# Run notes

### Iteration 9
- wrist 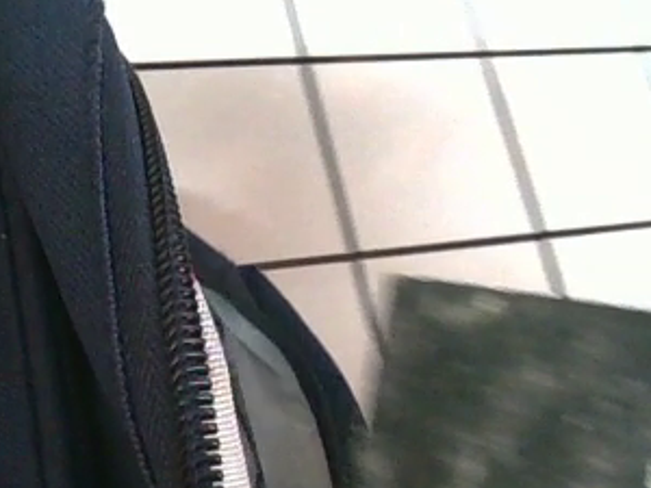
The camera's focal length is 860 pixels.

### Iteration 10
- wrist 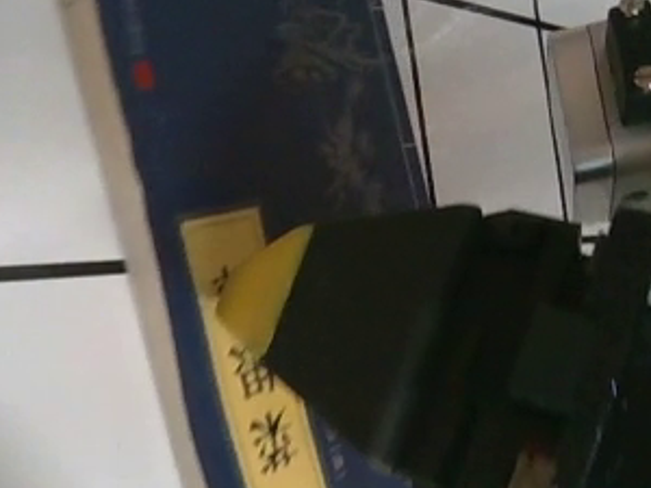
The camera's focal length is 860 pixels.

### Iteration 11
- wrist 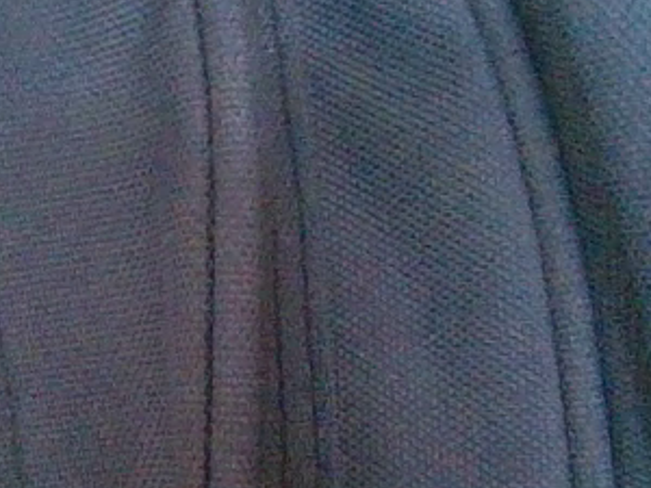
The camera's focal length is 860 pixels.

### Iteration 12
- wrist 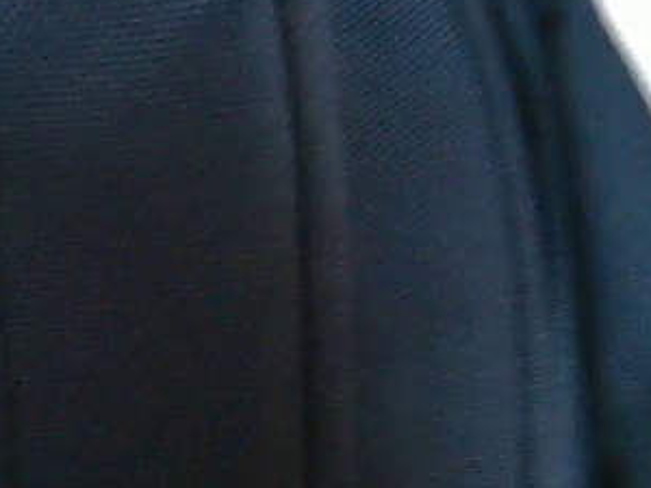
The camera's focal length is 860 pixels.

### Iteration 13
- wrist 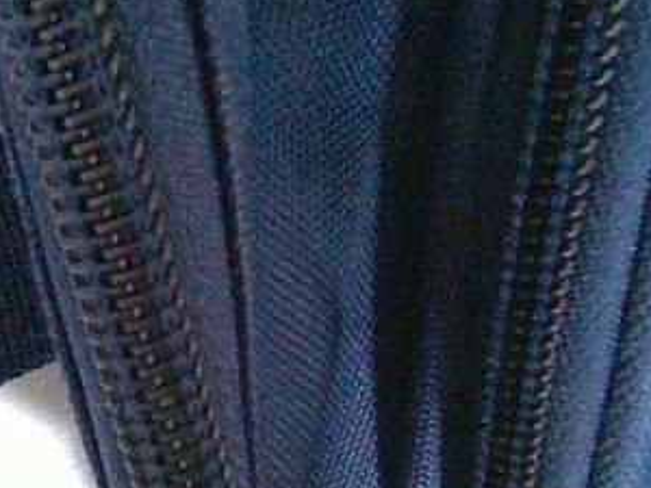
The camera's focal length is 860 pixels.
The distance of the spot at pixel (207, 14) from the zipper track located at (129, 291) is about 2.4 cm.
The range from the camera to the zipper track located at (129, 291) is 6.2 cm.
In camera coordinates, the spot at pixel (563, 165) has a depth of 9.3 cm.
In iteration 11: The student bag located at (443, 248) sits 10.9 cm from the camera.
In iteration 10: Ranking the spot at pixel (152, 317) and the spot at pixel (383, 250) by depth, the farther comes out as the spot at pixel (152, 317).
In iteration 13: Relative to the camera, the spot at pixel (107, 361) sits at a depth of 6.3 cm.
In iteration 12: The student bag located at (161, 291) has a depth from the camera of 9.6 cm.
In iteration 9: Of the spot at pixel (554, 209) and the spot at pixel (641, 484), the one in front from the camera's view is the spot at pixel (641, 484).
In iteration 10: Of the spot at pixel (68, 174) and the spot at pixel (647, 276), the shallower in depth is the spot at pixel (647, 276).
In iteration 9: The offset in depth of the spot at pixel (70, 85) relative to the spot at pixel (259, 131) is -29.5 cm.
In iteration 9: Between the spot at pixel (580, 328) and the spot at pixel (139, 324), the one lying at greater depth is the spot at pixel (580, 328).
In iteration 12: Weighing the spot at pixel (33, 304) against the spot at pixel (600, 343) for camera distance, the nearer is the spot at pixel (33, 304).
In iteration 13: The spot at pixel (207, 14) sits 7.1 cm from the camera.
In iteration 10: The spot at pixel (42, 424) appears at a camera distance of 20.3 cm.
